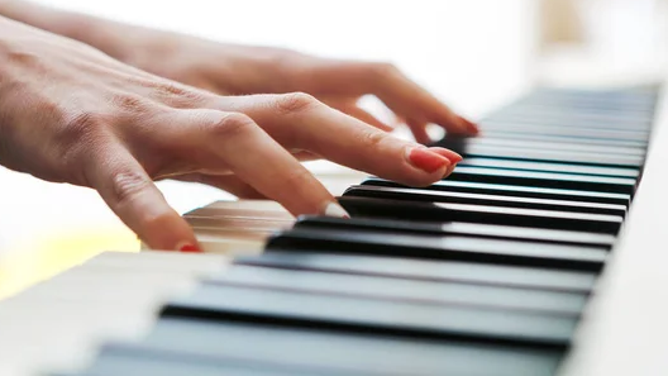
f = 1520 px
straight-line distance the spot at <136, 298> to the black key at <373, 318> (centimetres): 5.8
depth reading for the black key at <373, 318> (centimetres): 33.8
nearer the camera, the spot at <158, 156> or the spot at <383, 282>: spot at <383, 282>
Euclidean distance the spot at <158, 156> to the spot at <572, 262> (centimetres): 13.9
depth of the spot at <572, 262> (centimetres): 37.2
